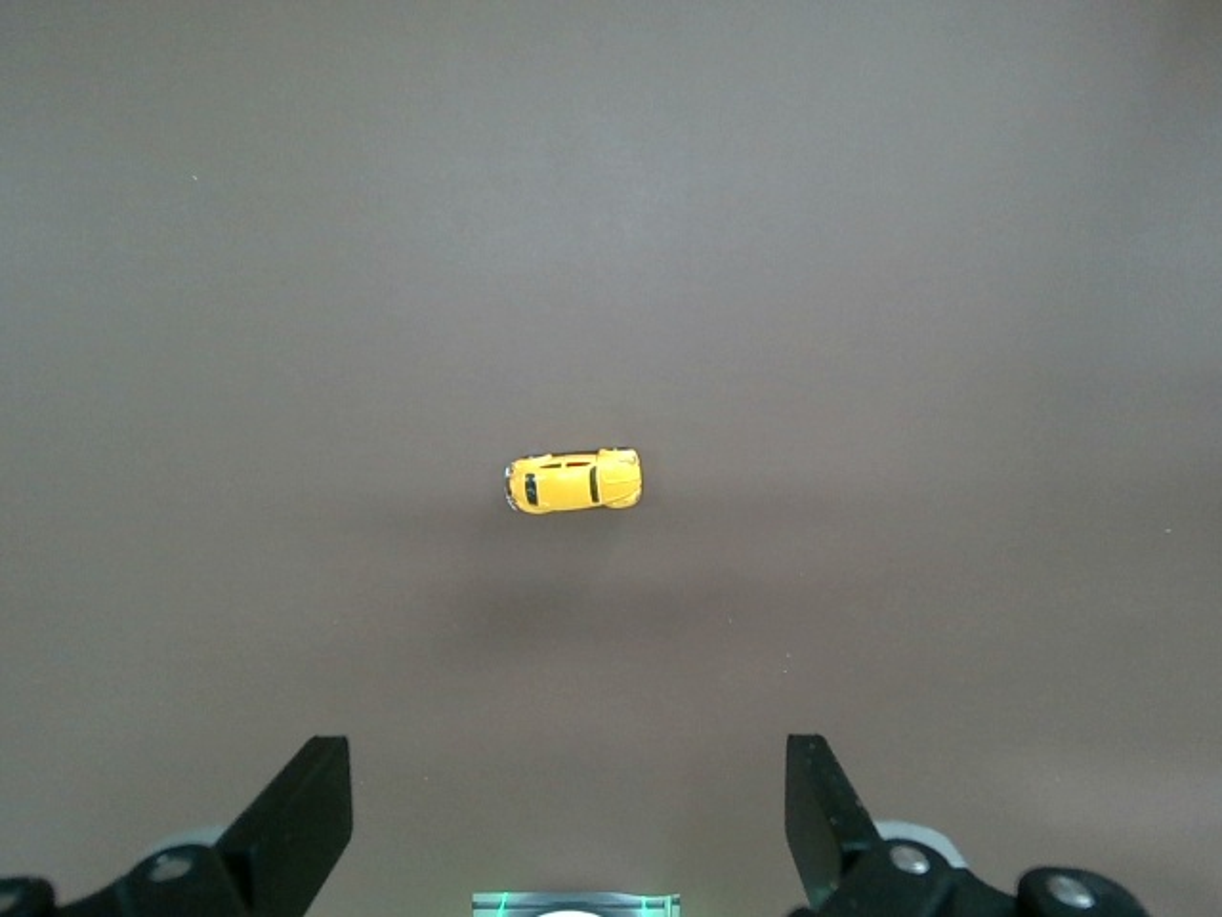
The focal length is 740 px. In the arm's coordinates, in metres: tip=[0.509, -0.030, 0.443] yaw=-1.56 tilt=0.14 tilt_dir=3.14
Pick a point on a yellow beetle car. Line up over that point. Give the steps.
Yellow beetle car: at (554, 482)
Going straight down, the gripper lands at: (605, 419)
Offset right in the picture ≈ -0.039 m
Offset up in the picture ≈ -0.044 m
Picture right, in the arm's axes = (cos(yaw), sin(yaw)) = (cos(-1.56), sin(-1.56)) = (0.011, -1.000)
Picture up, in the arm's axes = (-sin(yaw), cos(yaw)) = (1.000, 0.011)
Move = offset right × picture right + offset up × picture up = -0.039 × (0.011, -1.000) + (-0.044) × (1.000, 0.011) = (-0.044, 0.039) m
Goal = tip + move = (0.509, -0.030) + (-0.044, 0.039) = (0.465, 0.009) m
Distance to move = √((-0.044)² + 0.039²) = 0.059 m
Lined up before the move (within 0.02 m)? 0.059 ≥ 0.02, so no
